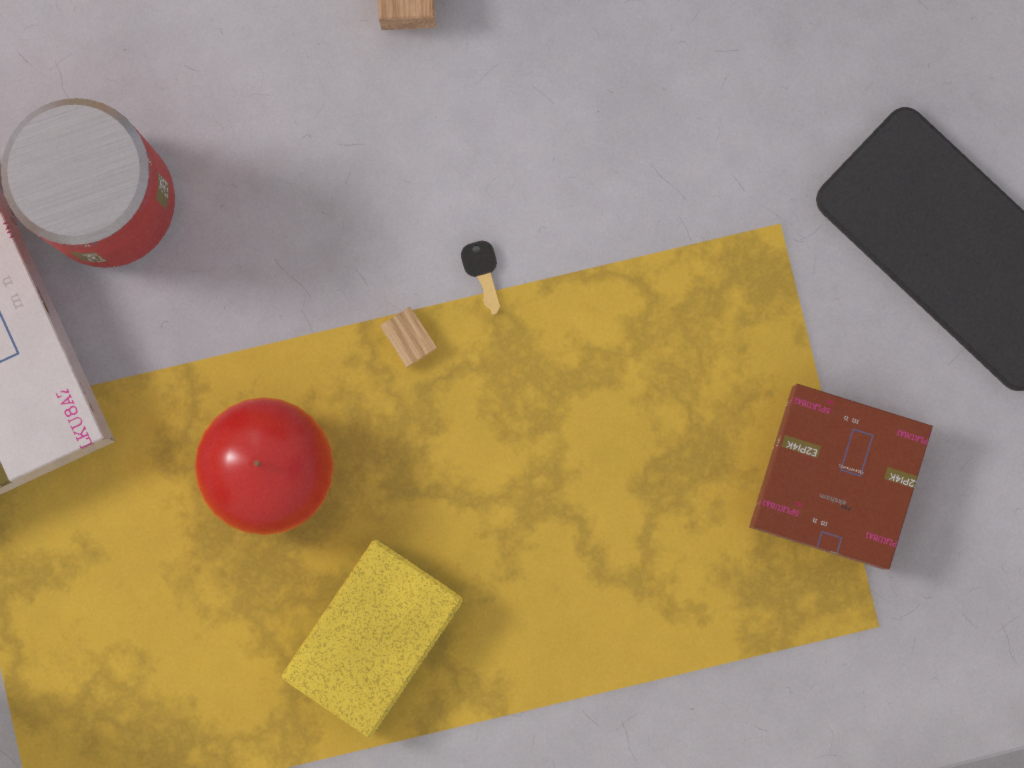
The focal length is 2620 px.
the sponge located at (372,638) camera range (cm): 137
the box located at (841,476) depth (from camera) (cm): 138
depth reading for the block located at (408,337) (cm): 140
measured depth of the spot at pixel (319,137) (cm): 142
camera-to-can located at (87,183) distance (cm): 131
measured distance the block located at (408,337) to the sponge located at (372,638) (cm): 16
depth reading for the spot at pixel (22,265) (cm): 137
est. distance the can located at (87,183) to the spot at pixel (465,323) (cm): 22
